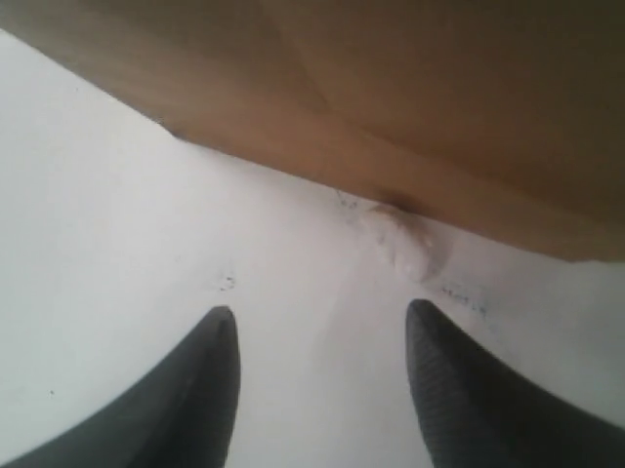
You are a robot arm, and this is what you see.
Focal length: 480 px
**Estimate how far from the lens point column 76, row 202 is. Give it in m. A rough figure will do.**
0.18

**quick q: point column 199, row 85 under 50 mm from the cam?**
Nope.

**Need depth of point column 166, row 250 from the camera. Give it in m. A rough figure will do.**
0.17

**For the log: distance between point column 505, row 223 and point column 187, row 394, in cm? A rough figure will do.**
9

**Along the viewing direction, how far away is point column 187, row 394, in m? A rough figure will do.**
0.08

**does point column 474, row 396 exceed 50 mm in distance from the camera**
Yep.

